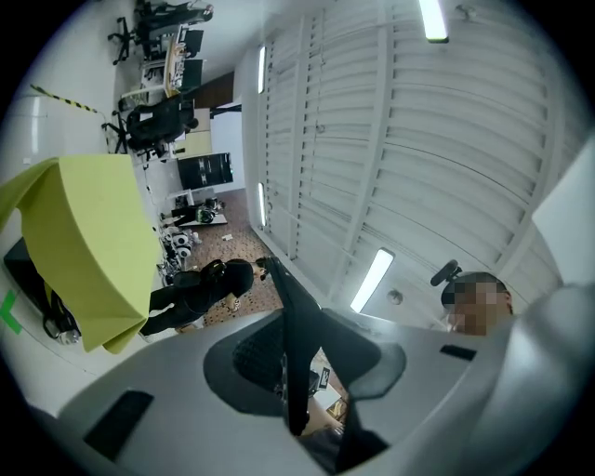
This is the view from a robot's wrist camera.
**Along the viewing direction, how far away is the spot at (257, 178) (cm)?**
417 cm

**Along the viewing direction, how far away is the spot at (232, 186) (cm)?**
814 cm

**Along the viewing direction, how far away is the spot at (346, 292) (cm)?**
268 cm

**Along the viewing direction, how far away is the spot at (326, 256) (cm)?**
288 cm

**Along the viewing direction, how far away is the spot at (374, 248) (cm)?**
194 cm

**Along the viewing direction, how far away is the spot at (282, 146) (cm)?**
290 cm

